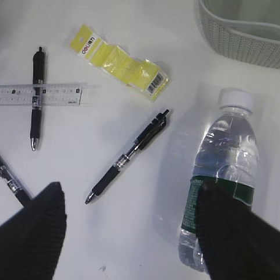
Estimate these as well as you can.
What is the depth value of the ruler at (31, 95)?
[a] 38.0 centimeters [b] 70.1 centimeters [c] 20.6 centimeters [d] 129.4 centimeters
a
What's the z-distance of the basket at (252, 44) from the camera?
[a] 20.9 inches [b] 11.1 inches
b
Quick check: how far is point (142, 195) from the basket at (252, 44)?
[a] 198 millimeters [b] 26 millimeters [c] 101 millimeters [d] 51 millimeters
a
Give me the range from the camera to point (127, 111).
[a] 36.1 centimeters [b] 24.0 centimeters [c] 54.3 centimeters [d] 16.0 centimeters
a
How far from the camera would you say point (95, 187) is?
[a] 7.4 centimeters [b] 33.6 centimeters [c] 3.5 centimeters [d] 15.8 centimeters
b
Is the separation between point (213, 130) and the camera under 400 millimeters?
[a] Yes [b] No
a
